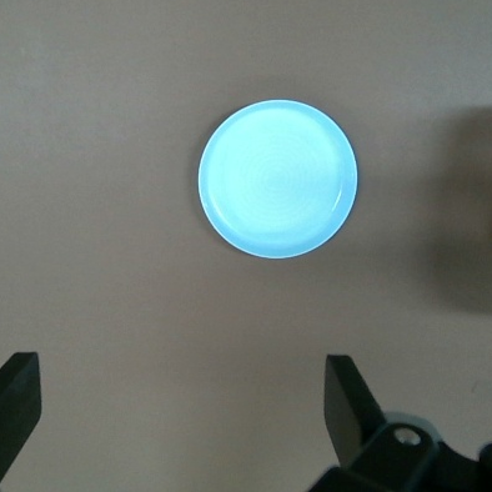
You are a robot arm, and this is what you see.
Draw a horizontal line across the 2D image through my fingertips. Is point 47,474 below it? Yes.
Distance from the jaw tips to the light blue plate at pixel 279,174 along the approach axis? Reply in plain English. Ignoring sideways offset, the light blue plate at pixel 279,174 is ahead of the fingertips along the approach axis by 42 cm.
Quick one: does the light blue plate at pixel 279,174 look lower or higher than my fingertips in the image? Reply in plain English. In the image, the light blue plate at pixel 279,174 appears higher than the fingertips.
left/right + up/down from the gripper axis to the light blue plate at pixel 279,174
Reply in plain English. The in-plane displacement from the gripper axis to the light blue plate at pixel 279,174 amounts to 9 cm right and 5 cm up.
